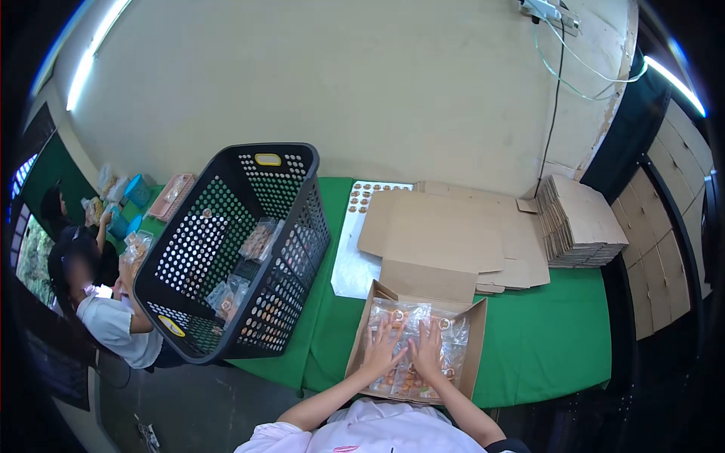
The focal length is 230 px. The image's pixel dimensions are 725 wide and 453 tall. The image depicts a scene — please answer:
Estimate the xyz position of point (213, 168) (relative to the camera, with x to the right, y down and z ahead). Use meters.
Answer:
(-0.507, -0.205, 0.624)

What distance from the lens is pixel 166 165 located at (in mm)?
1138

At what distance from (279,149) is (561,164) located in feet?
3.267

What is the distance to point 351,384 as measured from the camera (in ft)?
1.425

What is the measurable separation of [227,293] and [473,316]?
0.814 metres

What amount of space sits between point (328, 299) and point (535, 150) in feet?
2.913

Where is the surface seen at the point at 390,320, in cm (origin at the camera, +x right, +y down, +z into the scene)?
(6.1, 23.3, 56.1)

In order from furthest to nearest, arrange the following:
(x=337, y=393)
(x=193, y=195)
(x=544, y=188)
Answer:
(x=544, y=188) → (x=193, y=195) → (x=337, y=393)

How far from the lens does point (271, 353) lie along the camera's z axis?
22.41 inches

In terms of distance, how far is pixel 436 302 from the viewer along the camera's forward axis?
642 millimetres

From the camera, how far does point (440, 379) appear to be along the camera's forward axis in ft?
1.414

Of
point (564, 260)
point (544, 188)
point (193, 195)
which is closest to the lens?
point (193, 195)

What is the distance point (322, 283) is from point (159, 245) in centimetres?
54.1

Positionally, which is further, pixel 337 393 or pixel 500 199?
pixel 500 199

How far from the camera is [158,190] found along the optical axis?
1186 millimetres

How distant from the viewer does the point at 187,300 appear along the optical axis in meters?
0.560

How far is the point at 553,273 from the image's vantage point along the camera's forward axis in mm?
650

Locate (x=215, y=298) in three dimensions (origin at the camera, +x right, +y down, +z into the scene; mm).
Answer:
(-529, 240, 658)

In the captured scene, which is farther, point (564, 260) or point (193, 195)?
point (564, 260)

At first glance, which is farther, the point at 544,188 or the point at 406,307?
the point at 544,188

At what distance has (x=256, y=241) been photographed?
758 mm

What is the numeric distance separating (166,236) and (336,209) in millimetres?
621

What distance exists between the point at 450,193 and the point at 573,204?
1.286 metres
